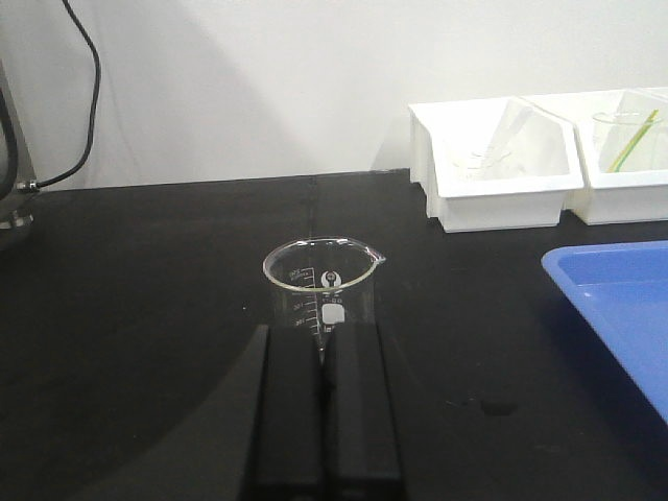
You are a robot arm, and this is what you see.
Nearer to camera: the spot at pixel (416, 403), or the spot at pixel (421, 81)? -> the spot at pixel (416, 403)
Nearer to camera: the spot at pixel (458, 453), or the spot at pixel (593, 271)? -> the spot at pixel (458, 453)
Nearer to camera: the spot at pixel (41, 213), or the spot at pixel (381, 448)? -> the spot at pixel (381, 448)
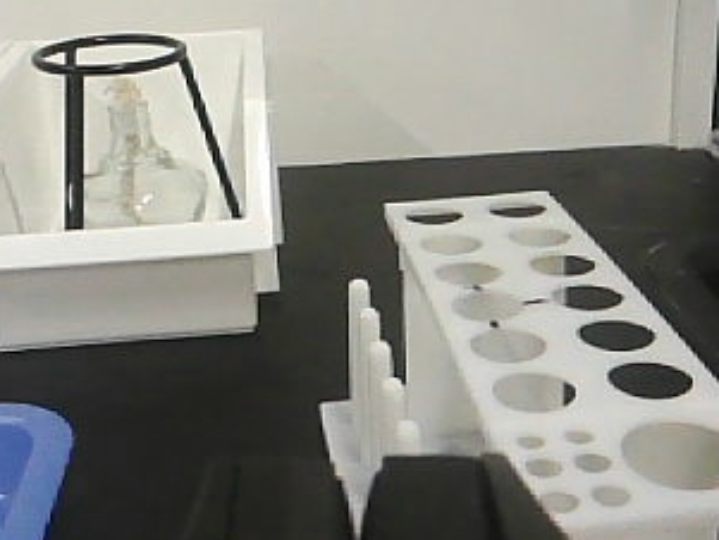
Nearer to camera: the spot at pixel (77, 115), or the spot at pixel (435, 529)? -> the spot at pixel (435, 529)
Nearer to camera: the spot at pixel (204, 299), or the spot at pixel (323, 431)? -> the spot at pixel (323, 431)
Nearer to camera: the spot at pixel (407, 264), or the spot at pixel (123, 433)? -> the spot at pixel (407, 264)
